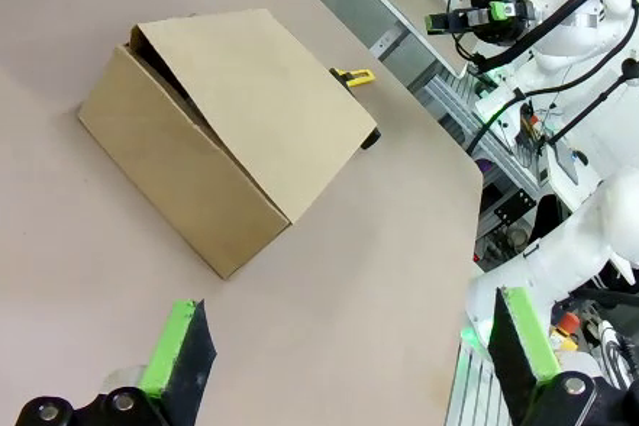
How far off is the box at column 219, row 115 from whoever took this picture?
Around 38.6 cm
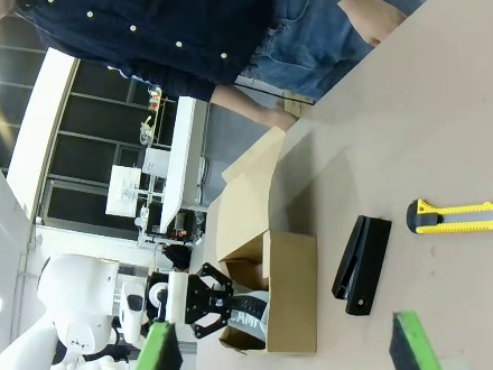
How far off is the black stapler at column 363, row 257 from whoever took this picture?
Around 46.6 cm
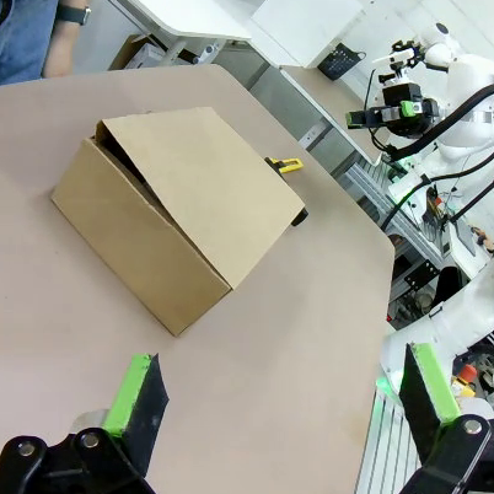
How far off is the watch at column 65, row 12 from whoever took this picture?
Around 64.4 cm
